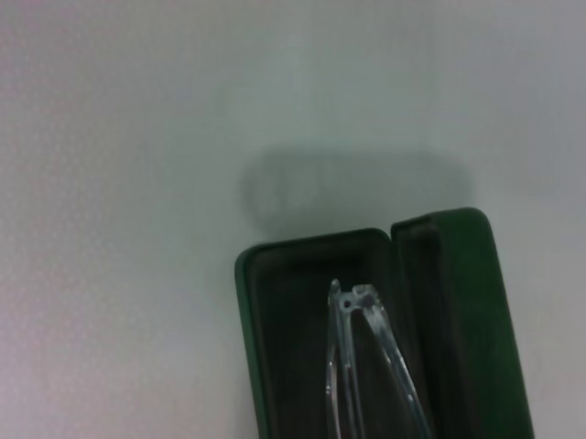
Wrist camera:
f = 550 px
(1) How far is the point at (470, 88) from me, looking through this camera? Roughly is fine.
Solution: ~11 inches
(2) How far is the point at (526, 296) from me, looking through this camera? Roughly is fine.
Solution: ~11 inches
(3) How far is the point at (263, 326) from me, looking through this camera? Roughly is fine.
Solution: ~8 inches
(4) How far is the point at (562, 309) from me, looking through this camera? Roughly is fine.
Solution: ~11 inches
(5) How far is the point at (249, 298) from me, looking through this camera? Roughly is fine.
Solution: ~8 inches
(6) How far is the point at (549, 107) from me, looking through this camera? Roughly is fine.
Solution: ~12 inches
